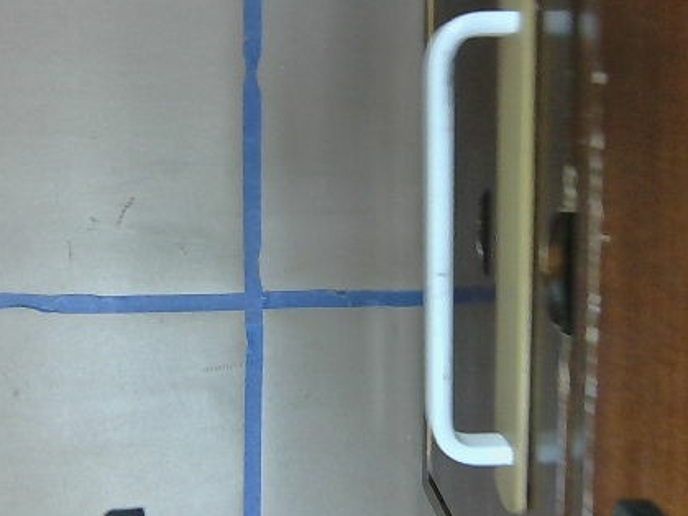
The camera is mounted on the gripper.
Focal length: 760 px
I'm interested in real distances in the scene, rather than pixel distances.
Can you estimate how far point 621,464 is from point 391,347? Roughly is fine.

22 cm

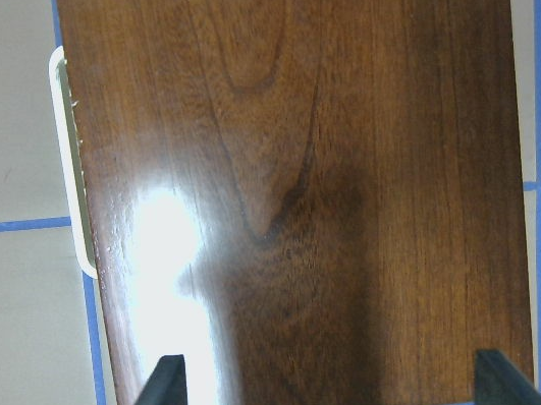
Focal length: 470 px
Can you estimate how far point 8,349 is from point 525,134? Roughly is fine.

60 cm

